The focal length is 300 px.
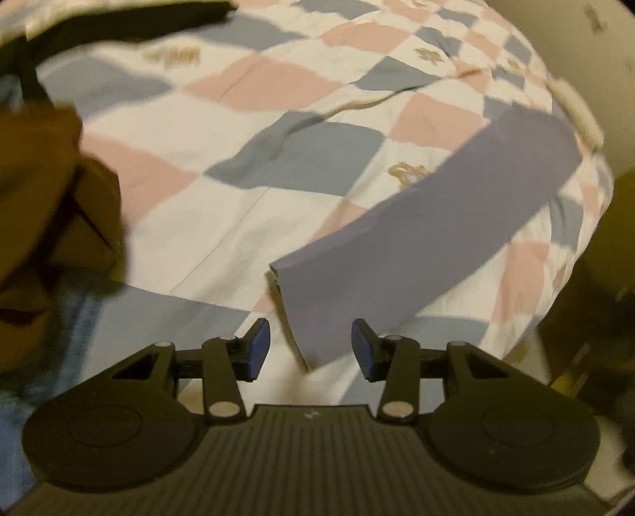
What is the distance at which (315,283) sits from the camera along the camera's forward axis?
0.847 feet

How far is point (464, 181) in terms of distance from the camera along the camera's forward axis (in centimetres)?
35.6

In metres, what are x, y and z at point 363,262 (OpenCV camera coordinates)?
(0.048, 0.007, 0.280)

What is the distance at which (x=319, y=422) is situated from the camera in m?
0.058

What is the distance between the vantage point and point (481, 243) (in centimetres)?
33.5

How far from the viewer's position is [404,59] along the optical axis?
43.7cm

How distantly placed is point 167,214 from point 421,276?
252mm

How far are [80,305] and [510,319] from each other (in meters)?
0.437

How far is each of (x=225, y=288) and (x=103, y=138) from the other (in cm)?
18.2

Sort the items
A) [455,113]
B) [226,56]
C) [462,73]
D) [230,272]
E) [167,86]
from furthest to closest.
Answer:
1. [462,73]
2. [455,113]
3. [226,56]
4. [167,86]
5. [230,272]

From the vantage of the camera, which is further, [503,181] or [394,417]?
[503,181]

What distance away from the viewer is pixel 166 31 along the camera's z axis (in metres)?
0.295

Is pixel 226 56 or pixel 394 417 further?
pixel 226 56

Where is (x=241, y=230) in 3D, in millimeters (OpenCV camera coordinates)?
(-61, -21, 250)

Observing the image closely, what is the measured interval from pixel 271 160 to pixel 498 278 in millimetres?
311

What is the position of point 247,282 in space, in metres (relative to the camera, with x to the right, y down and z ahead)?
(-0.053, 0.023, 0.239)

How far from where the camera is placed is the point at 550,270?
1.165 feet

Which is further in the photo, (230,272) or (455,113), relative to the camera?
(455,113)

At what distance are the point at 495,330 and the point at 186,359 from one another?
33.1cm

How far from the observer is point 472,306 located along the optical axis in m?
0.301

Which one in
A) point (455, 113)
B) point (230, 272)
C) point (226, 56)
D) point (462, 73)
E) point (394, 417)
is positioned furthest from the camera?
point (462, 73)

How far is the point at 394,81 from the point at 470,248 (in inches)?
11.56

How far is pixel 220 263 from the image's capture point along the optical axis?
9.15 inches
